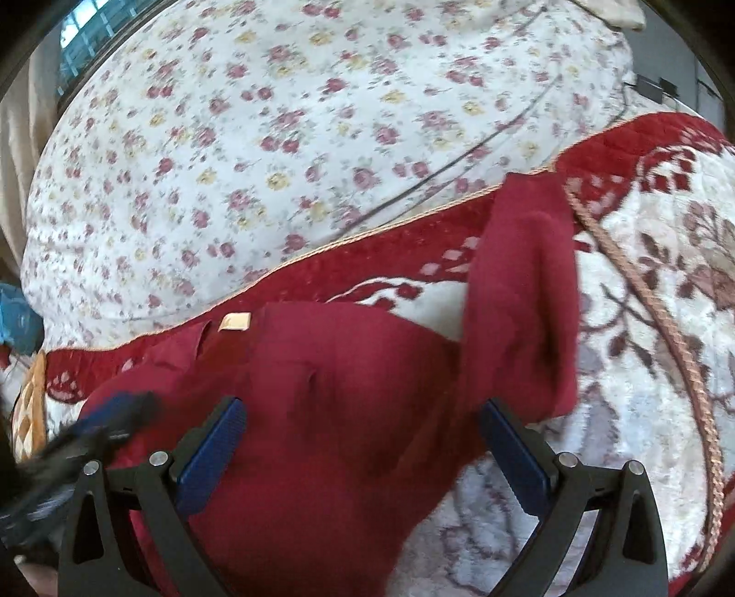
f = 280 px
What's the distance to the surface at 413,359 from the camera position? 18.3 cm
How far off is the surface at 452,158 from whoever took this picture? 28.6 cm
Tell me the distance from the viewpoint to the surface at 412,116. 27.3 cm
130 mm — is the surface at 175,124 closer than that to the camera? nope
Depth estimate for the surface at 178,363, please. 27.8 cm
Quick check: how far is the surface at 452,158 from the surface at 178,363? 40.5 cm
